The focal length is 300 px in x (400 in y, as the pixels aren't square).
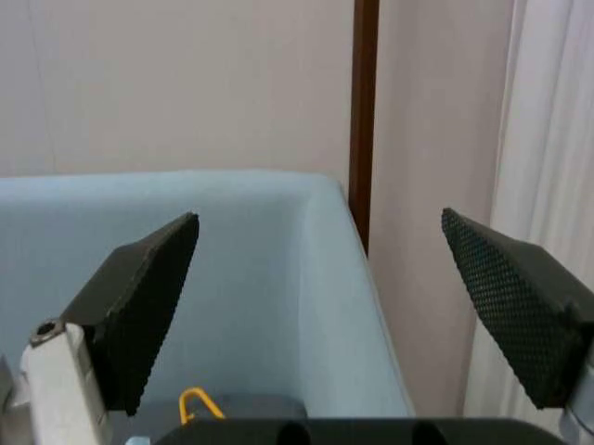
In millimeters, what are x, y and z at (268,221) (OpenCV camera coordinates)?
(-53, -5, 639)

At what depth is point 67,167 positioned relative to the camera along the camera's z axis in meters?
0.71

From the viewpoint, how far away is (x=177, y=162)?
0.72 m

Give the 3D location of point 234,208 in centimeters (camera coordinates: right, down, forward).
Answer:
(-12.5, -2.6, 63.4)

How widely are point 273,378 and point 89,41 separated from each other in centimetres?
70.1

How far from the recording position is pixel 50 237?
23.59 inches

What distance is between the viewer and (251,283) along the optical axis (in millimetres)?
660

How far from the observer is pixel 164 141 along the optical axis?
0.71 m

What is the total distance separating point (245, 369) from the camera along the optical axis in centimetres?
68.8

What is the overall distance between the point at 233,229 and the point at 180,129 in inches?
9.43

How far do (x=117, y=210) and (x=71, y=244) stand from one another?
0.10m

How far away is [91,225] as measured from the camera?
0.60m

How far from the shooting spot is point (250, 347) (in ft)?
2.24

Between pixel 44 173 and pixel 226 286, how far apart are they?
0.48 m

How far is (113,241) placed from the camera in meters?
0.61

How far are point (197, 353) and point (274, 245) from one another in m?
0.25

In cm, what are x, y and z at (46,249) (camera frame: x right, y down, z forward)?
(-49.7, 3.9, 60.2)

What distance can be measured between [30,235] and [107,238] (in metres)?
0.15
